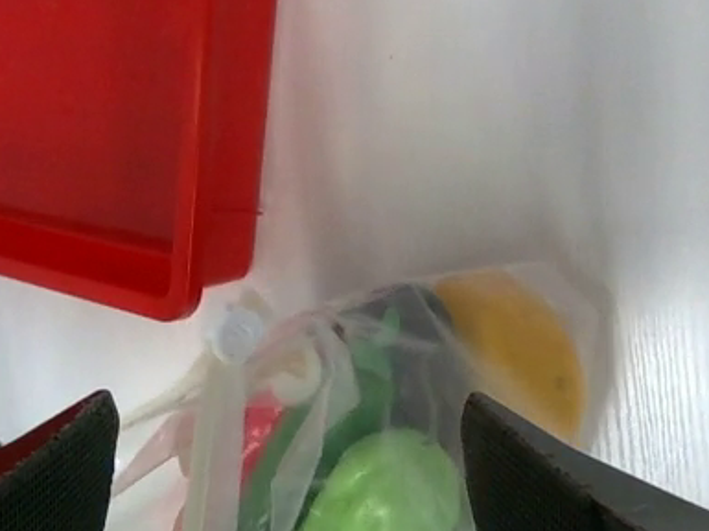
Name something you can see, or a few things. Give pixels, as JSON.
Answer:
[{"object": "lemon", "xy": [514, 353]}]

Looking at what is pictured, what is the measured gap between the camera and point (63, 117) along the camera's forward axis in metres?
0.51

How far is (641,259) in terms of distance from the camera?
1.101 feet

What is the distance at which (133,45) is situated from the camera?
47.2 cm

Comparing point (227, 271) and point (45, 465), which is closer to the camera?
point (45, 465)

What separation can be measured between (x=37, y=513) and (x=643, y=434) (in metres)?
0.31

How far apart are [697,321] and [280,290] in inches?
8.73

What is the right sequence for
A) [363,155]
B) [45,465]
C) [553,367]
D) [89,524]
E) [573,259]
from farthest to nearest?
[363,155] → [573,259] → [553,367] → [89,524] → [45,465]

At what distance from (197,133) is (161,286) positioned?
0.294 ft

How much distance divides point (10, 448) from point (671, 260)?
0.982ft

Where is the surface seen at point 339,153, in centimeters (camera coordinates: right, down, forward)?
(-0.9, -6.1, 40.7)

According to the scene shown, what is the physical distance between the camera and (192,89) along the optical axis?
358mm

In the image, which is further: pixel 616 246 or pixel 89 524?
pixel 616 246

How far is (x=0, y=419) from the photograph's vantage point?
1.934 feet

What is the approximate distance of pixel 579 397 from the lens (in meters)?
0.32

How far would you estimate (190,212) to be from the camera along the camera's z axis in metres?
0.36

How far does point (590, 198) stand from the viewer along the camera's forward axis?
0.34 m

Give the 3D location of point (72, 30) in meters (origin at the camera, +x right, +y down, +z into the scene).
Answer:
(-0.196, -0.163, 0.498)
